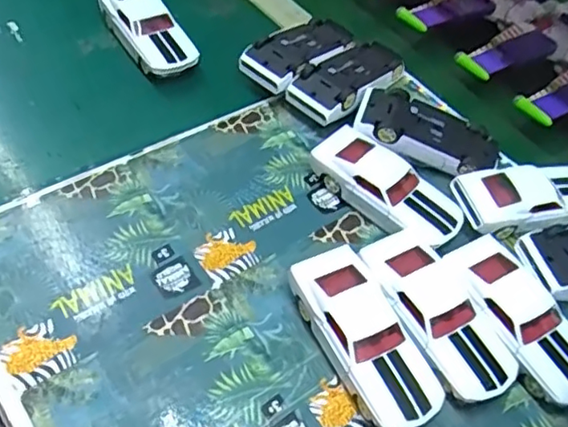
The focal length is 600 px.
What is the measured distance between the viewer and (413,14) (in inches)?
24.74

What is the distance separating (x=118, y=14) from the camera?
572 mm

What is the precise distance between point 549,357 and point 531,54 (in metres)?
0.346

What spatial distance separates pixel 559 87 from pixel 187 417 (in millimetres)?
470

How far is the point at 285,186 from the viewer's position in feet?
1.630

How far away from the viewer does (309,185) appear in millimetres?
502

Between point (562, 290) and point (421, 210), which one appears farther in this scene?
point (421, 210)

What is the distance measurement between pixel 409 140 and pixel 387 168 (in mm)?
46

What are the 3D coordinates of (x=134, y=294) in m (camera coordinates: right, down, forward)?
(-0.106, 0.058, 0.422)

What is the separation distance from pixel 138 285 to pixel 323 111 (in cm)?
21.8

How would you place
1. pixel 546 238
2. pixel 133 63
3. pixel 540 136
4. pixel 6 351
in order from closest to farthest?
pixel 6 351, pixel 546 238, pixel 133 63, pixel 540 136

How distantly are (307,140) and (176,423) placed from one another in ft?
0.892

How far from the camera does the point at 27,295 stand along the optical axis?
413 millimetres

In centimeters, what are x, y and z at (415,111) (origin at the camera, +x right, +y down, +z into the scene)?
(11.4, -8.9, 51.9)

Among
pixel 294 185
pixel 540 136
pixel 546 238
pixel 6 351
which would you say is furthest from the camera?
pixel 540 136

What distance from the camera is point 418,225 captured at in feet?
1.499

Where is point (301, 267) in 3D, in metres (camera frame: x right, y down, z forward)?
(0.012, 0.038, 0.417)

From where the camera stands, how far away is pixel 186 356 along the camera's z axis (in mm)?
396

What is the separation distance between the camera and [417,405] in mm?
371

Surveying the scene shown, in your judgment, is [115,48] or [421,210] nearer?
[421,210]

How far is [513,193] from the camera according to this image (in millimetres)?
475

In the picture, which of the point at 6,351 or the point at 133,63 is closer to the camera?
the point at 6,351
